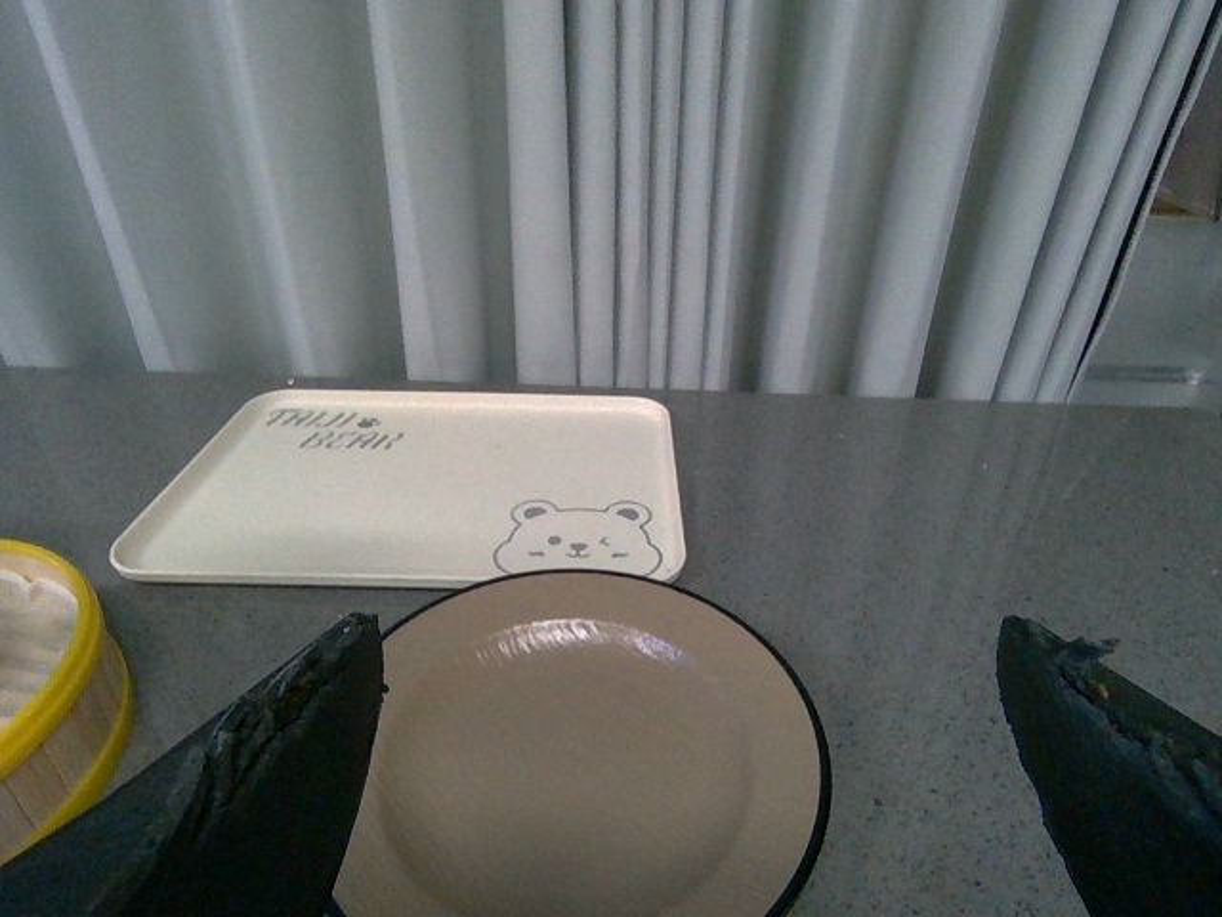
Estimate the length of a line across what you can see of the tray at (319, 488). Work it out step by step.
True size ≈ 37.7 cm
Edge pixels: (168, 485), (675, 494)
Size in pixels = √((675 − 168)² + (494 − 485)²) = 507 px
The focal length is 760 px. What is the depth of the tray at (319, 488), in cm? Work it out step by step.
Distance = focal length × true size ÷ size in pixels = 760 × 37.7 ÷ 507 = 56.5 cm
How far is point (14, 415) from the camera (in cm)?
67.7
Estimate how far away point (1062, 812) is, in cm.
8.7
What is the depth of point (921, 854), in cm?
32.3
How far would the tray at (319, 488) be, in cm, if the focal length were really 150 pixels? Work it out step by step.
Distance = focal length × true size ÷ size in pixels = 150 × 37.7 ÷ 507 = 11.2 cm
